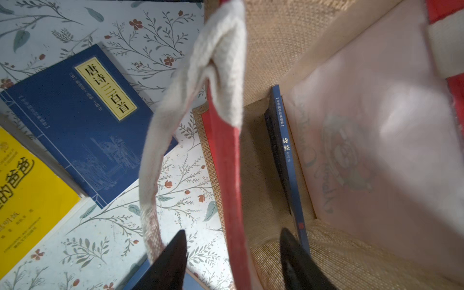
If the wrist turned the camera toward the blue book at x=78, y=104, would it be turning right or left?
left

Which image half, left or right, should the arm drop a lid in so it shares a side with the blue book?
left

